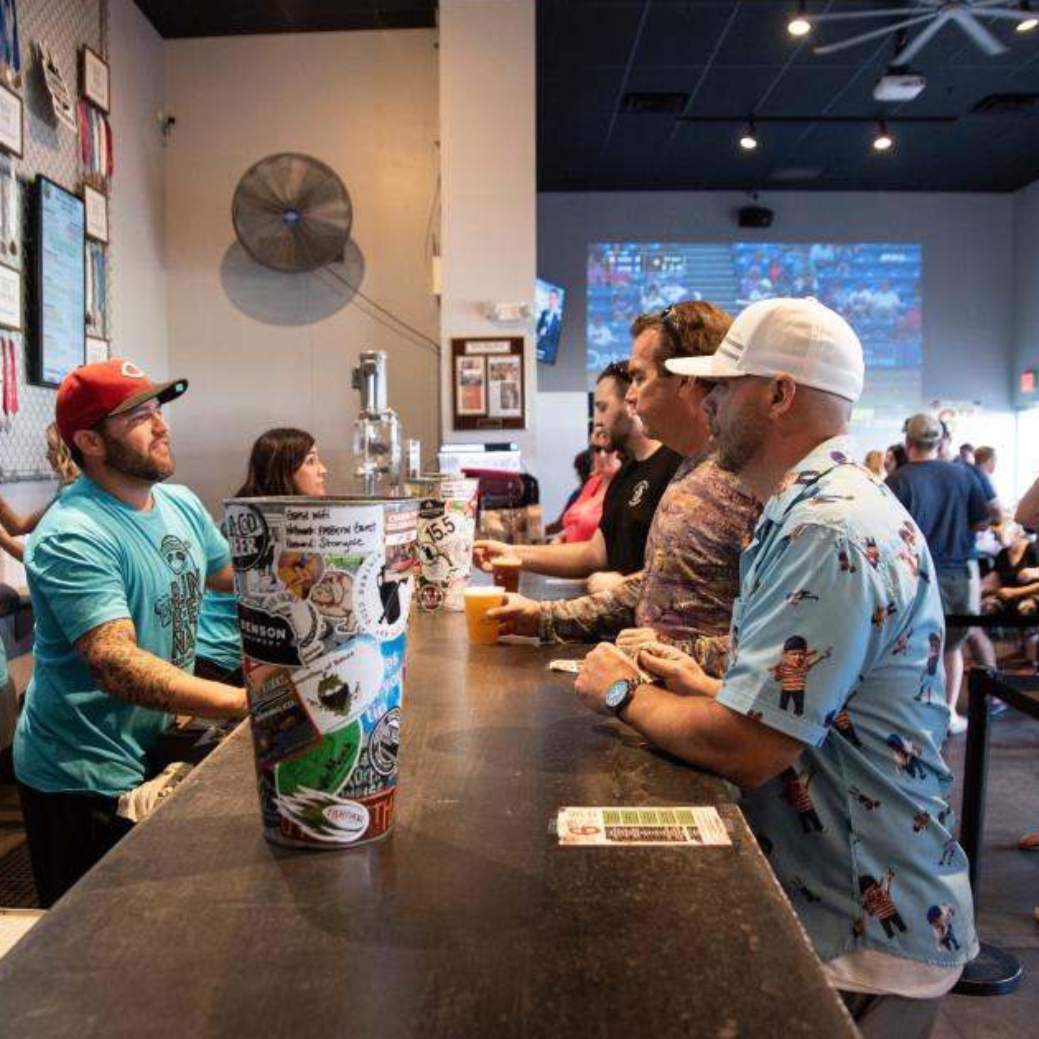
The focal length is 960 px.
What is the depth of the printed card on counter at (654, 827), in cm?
91.3
